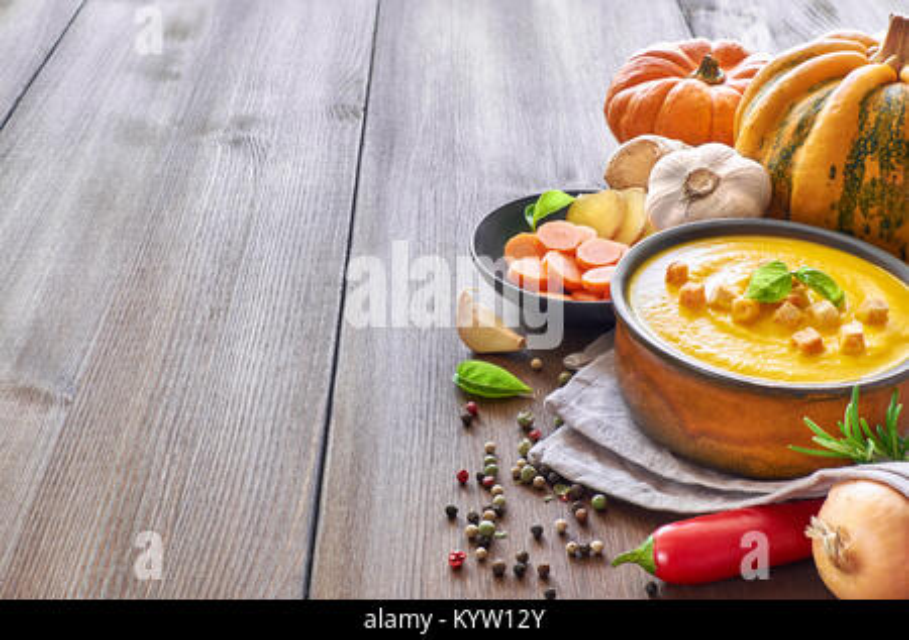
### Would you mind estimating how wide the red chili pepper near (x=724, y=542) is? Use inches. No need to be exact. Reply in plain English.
1 inch

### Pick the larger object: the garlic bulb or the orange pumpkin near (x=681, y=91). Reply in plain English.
The orange pumpkin is larger.

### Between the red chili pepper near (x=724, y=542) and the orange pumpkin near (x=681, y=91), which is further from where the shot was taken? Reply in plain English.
The more distant is the orange pumpkin.

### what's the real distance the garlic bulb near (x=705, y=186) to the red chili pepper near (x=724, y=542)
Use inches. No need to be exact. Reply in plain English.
About 8 inches apart.

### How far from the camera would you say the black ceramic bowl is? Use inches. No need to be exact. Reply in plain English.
Somewhere near 34 inches.

